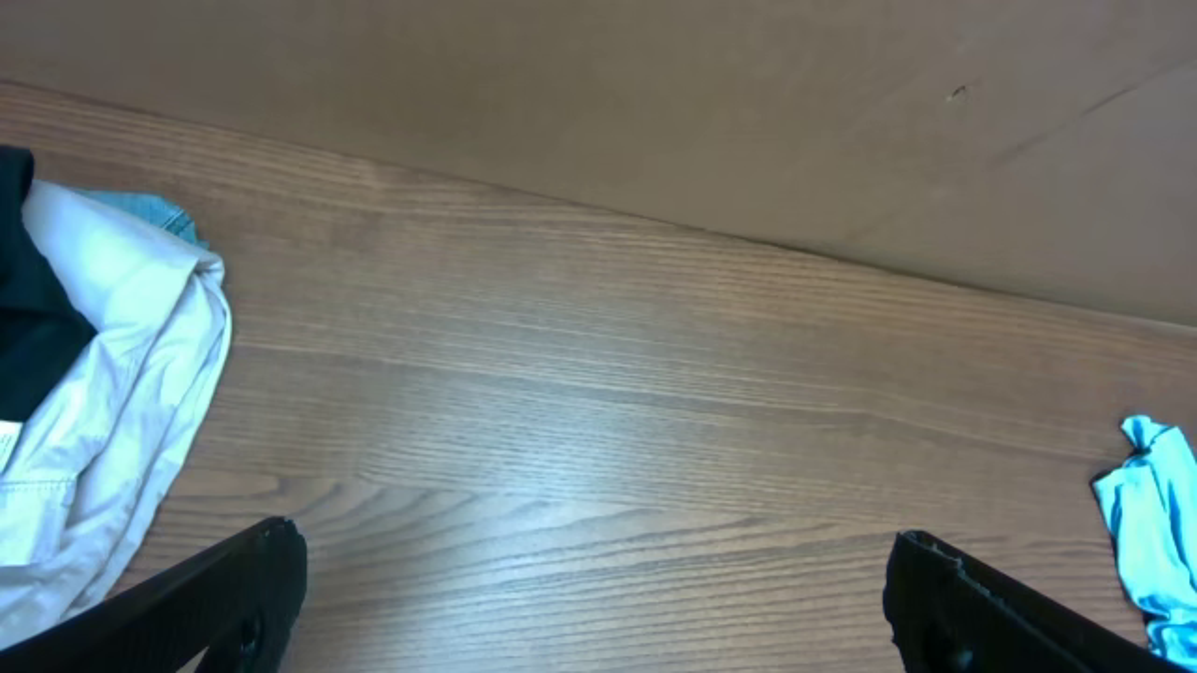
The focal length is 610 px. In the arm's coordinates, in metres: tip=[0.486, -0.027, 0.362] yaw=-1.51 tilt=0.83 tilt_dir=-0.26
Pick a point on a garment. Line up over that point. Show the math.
Garment: at (47, 333)
Where the gripper would land: (427, 537)
Gap right in the picture ≈ -0.206 m
Gap up in the picture ≈ 0.098 m
Picture right, in the arm's axes = (cos(yaw), sin(yaw)) = (cos(-1.51), sin(-1.51)) = (0.061, -0.998)
Picture up, in the arm's axes = (-sin(yaw), cos(yaw)) = (0.998, 0.061)
Move = gap right × picture right + gap up × picture up = -0.206 × (0.061, -0.998) + 0.098 × (0.998, 0.061) = (0.085, 0.212) m
Target = tip + move = (0.486, -0.027) + (0.085, 0.212) = (0.571, 0.185) m
Distance to move = √(0.085² + 0.212²) = 0.228 m
Lined up before the move (within 0.02 m)? 0.228 ≥ 0.02, so no
